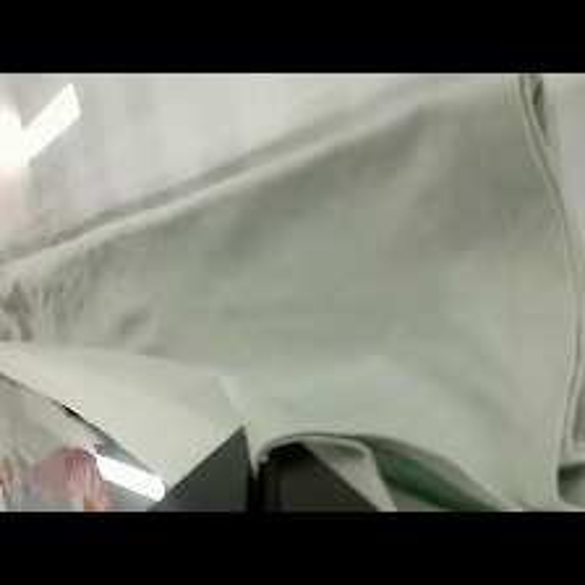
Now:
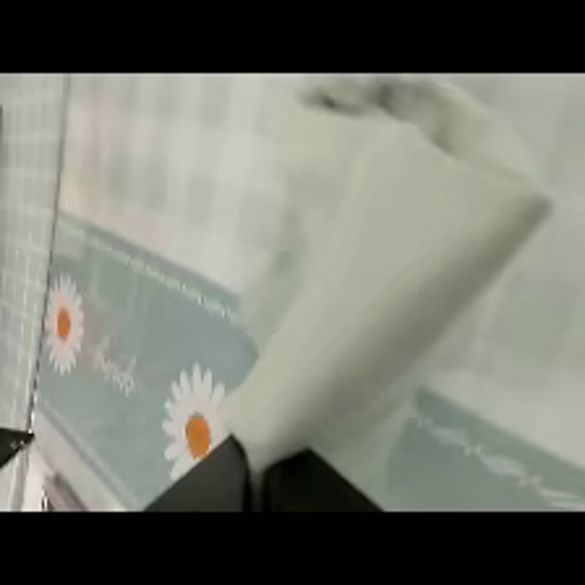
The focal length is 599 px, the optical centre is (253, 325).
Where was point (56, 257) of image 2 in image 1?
out of view
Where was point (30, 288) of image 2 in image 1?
out of view
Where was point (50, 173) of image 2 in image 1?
out of view
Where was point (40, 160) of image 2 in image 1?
out of view
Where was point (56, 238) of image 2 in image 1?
out of view
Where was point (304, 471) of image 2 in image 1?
on the gripper
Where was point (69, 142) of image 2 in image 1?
out of view
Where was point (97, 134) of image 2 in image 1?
out of view
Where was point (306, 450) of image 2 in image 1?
on the gripper
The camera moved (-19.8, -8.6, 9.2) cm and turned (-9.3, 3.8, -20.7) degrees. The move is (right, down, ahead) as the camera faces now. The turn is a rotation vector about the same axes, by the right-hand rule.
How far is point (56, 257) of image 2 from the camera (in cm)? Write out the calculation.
Match in image 1: out of view, so can't triangulate
Depth by eye ≈ 80.5 cm
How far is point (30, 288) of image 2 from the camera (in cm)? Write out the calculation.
Match in image 1: out of view, so can't triangulate
Depth by eye ≈ 88.3 cm
